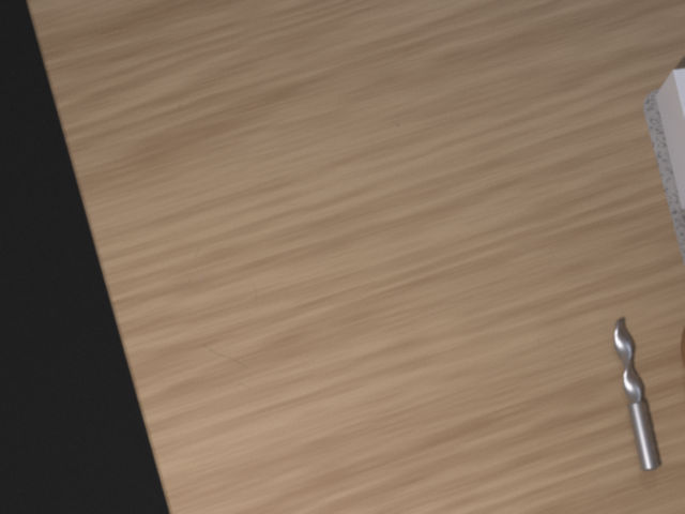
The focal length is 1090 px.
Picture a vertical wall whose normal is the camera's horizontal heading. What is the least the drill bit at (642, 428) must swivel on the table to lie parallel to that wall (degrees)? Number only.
82

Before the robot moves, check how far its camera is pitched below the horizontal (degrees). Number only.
74

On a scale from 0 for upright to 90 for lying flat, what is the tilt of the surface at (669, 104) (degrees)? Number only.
0

